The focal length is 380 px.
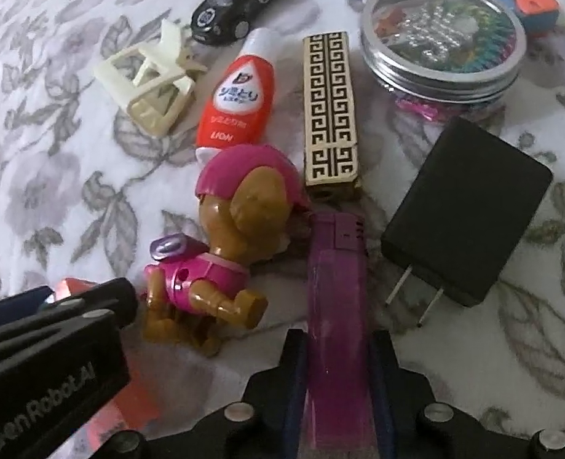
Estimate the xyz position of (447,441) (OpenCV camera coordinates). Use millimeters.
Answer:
(33, 44, 64)

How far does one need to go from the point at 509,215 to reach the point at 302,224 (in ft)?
0.23

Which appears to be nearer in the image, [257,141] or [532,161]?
[532,161]

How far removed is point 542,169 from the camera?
0.10 metres

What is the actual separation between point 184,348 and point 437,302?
98 millimetres

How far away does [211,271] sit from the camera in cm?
12.3

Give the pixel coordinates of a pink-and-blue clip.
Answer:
(78,287)

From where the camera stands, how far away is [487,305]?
11.9 cm

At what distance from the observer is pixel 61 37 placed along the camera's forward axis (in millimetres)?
256

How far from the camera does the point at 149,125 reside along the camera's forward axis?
170mm

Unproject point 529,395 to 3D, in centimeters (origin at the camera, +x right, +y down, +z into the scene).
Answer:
(8.6, 6.0, 10.4)

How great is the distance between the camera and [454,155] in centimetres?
11.0

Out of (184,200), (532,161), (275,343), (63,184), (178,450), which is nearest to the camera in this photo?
(178,450)

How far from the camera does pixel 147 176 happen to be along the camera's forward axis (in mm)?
175

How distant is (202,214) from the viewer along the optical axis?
0.411 feet

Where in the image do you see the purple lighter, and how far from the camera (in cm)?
(336, 332), 11.2 cm

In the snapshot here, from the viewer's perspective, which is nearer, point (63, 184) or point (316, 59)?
point (316, 59)

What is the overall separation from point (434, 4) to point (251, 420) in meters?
0.17

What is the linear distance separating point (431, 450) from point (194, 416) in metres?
0.10
